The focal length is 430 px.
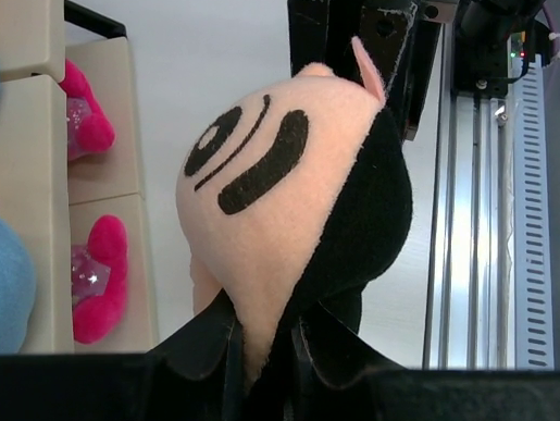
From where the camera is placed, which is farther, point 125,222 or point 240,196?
point 125,222

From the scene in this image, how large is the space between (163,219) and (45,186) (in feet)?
0.79

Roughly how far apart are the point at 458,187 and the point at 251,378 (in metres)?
0.48

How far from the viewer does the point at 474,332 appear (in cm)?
45.2

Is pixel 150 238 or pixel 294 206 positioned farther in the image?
pixel 150 238

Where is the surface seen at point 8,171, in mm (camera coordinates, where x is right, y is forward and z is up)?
(-172, 261, 25)

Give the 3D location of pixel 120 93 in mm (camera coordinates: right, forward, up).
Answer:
(-203, 536, 149)

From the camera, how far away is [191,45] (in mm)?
594

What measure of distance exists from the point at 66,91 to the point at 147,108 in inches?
4.38

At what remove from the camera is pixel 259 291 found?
3.87 inches

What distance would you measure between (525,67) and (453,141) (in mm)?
147

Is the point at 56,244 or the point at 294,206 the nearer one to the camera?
the point at 294,206

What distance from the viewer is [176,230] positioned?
0.49m

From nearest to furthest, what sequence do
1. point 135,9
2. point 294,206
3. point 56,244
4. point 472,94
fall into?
point 294,206 → point 56,244 → point 472,94 → point 135,9

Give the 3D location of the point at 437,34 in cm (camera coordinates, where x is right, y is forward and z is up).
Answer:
(7.5, 20.9, 8.4)

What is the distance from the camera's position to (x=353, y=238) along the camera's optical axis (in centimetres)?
10.4

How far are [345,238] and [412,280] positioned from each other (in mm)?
400

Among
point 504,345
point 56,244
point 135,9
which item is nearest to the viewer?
point 56,244

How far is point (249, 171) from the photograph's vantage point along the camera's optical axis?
10.5 cm

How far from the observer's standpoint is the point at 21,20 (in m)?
0.30

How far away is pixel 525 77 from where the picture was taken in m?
0.58

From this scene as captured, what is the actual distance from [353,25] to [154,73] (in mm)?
433

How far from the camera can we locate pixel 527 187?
20.33 inches
